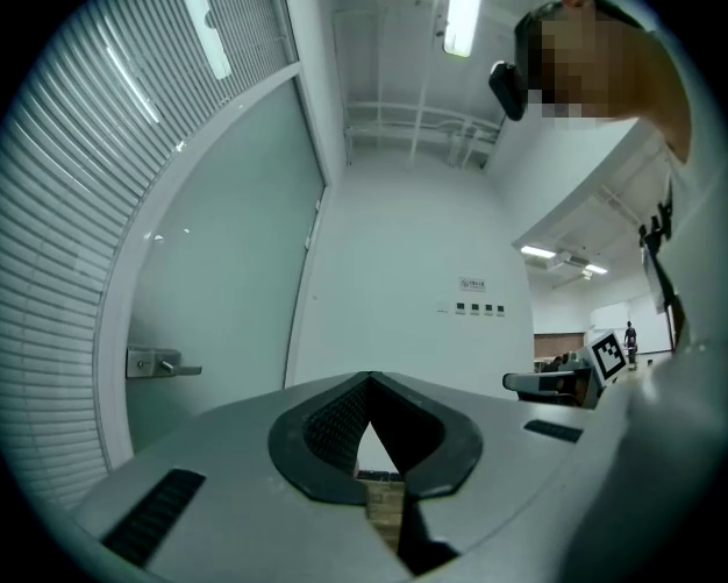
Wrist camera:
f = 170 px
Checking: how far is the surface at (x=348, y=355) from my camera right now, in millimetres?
Roughly 1196 millimetres from the viewpoint.
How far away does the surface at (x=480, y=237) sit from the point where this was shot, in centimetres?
Close to 144.0 centimetres.
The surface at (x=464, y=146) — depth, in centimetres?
About 152.2 centimetres.
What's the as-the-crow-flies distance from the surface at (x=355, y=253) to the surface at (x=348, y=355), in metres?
About 0.801 metres apart.
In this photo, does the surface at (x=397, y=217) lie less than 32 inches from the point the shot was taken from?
Nope
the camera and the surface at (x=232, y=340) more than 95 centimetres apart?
Nope
